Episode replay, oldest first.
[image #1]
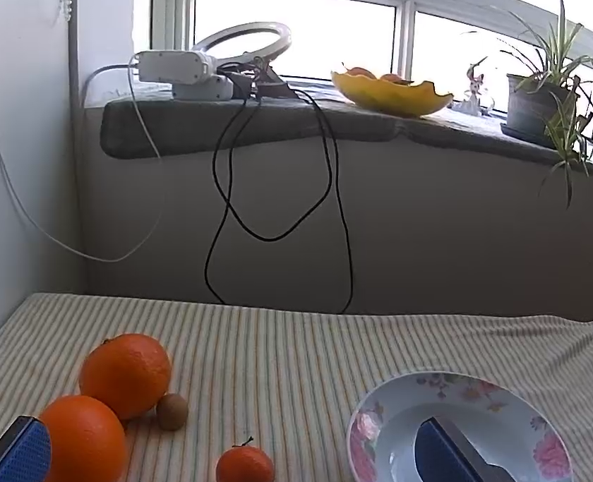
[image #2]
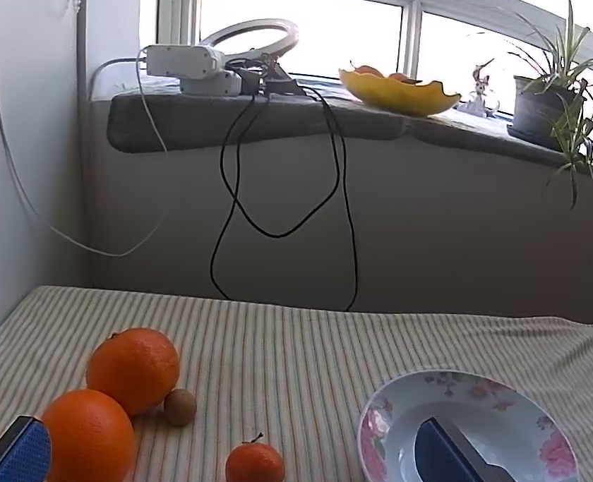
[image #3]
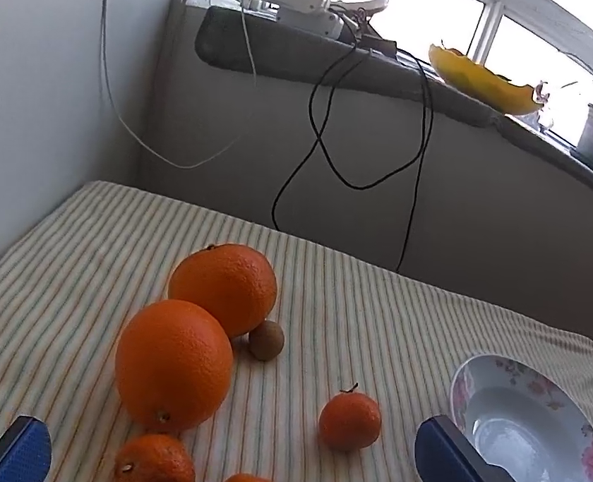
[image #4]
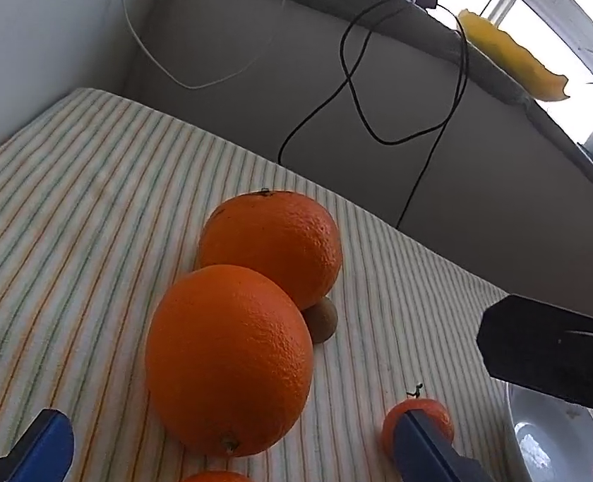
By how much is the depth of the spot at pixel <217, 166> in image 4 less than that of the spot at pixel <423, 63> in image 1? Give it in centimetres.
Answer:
96.9 cm.
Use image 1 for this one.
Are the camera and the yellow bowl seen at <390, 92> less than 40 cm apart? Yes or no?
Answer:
No.
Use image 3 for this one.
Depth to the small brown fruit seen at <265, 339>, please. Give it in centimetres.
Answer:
27.9 cm.
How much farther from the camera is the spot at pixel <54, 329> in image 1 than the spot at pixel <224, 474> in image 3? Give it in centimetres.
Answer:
17.2 cm.
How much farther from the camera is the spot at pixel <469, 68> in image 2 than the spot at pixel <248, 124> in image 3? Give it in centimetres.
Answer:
69.8 cm.
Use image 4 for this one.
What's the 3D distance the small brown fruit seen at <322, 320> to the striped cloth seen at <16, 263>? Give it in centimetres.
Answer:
15.3 cm.
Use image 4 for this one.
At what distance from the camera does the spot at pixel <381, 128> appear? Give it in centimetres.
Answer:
53.4 cm.
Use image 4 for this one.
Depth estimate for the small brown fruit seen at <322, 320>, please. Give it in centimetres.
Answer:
22.4 cm.
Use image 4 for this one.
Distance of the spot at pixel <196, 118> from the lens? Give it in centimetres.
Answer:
51.4 cm.
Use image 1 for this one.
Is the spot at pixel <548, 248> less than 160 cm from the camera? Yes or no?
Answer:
Yes.
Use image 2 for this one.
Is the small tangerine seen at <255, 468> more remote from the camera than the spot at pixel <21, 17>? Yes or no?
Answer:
No.
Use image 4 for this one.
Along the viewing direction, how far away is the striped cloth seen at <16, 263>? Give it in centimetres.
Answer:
16.0 cm.
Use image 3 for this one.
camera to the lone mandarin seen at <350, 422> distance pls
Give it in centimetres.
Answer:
22.7 cm.
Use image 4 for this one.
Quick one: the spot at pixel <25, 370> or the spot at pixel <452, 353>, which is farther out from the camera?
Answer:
The spot at pixel <452, 353>.
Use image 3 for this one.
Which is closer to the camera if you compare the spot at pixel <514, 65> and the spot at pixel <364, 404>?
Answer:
The spot at pixel <364, 404>.
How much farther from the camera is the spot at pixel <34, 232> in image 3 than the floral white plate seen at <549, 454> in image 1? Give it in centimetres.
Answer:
4.9 cm.
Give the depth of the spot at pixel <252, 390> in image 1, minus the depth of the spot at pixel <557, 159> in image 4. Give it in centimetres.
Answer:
-22.5 cm.
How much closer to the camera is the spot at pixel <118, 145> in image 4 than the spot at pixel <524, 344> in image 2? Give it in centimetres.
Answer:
16.8 cm.
